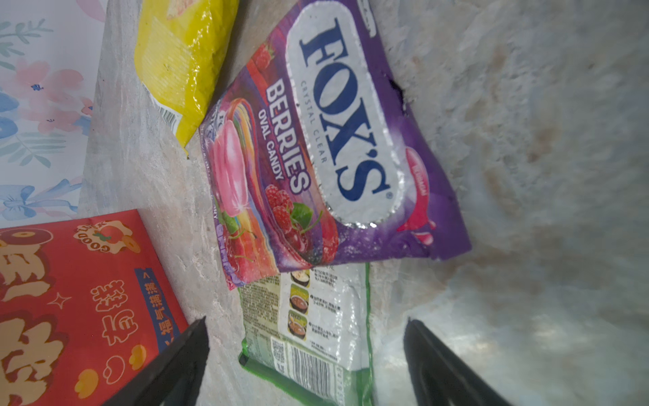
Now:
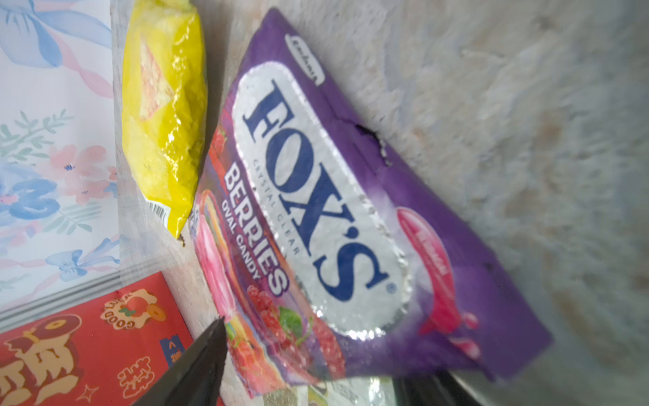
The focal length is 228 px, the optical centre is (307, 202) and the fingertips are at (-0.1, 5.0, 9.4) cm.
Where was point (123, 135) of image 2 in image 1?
[138, 41]
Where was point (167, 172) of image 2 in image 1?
[187, 73]
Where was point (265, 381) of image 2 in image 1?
[257, 267]
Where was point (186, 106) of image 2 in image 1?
[220, 6]
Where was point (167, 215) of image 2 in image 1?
[178, 122]
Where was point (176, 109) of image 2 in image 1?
[211, 6]
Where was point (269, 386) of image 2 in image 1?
[259, 272]
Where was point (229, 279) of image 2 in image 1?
[248, 178]
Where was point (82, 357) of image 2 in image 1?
[53, 267]
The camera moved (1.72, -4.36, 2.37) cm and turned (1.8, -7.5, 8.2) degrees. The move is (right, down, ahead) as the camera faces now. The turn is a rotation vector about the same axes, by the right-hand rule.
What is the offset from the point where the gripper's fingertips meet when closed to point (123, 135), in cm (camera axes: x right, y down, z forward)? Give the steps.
In image 1: (138, 41)
Lens distortion: small, but non-square pixels can throw off triangulation
Depth: about 16.3 cm
Right of the camera: about -13.1 cm
Down from the camera: about -4.5 cm
From the fingertips = (right, down, depth) - fingertips = (-13.1, -4.5, 16.3) - (-0.1, 5.0, 9.4) = (-13.0, -9.5, 6.9) cm
Between the fingers? no
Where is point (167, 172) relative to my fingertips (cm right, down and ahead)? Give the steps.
In image 1: (187, 73)
Lens distortion: small, but non-square pixels can throw off triangulation
Depth: about 14.0 cm
Right of the camera = (x - centre x) * depth / focal length = (167 - 307) * 14.0 / 228 = -8.6 cm
Down from the camera = (y - centre y) * depth / focal length = (172 - 202) * 14.0 / 228 = -1.8 cm
From the fingertips = (right, down, depth) - fingertips = (-8.6, -1.8, 14.0) - (-0.1, 5.0, 9.4) = (-8.5, -6.8, 4.6) cm
Between the fingers? no
